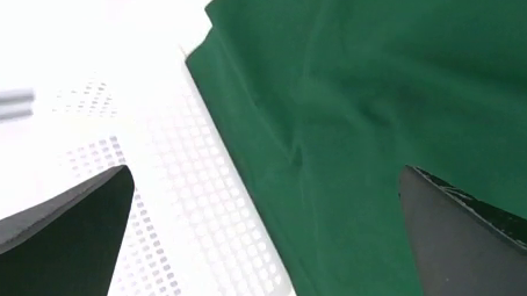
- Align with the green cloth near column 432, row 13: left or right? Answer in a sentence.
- Horizontally, the green cloth is offset from the gripper to the right.
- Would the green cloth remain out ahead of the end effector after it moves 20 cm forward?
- no
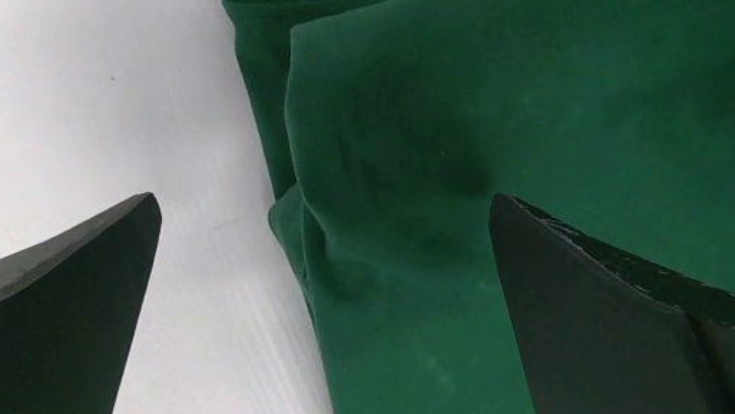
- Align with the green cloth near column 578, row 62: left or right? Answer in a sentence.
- Horizontally, the green cloth near column 578, row 62 is offset from the gripper to the right.
